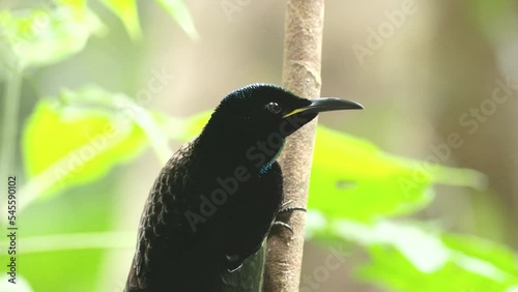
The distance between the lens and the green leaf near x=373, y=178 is 62.7 centimetres.
